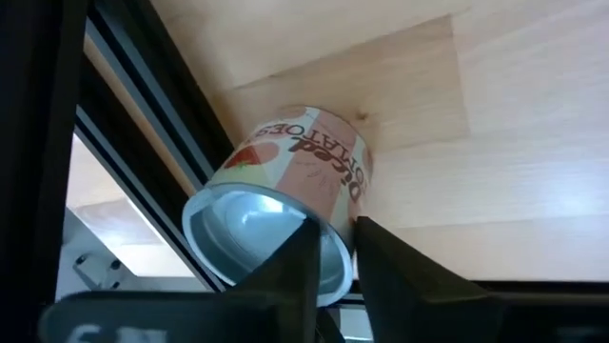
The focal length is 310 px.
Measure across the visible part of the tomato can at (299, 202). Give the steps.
True size ≈ 5.1 cm
Edges: (208, 181), (354, 215)
Size in pixels = √((354 - 208)² + (215 - 181)²) = 150 px
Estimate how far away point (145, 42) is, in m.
0.13
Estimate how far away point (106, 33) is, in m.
0.13
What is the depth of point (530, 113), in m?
0.11
